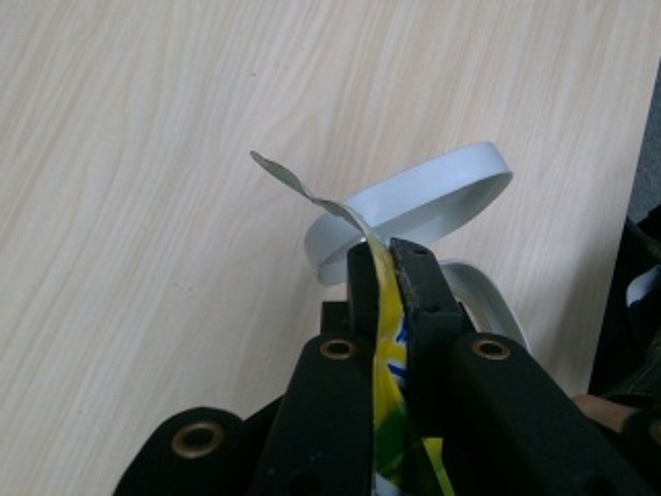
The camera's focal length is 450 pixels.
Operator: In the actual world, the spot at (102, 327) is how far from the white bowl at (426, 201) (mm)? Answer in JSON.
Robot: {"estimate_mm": 253}
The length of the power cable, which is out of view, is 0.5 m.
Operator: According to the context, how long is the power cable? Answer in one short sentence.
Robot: The power cable is 0.5 m long.
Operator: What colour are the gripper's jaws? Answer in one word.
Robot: Black
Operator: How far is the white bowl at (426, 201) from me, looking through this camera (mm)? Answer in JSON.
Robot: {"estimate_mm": 130}
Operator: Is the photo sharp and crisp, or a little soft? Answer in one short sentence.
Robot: The photo is a little soft, with slightly blurred detail.
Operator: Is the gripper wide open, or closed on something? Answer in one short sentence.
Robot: The gripper is closed on a thin, flexible item.
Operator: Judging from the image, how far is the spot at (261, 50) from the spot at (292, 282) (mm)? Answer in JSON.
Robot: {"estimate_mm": 175}
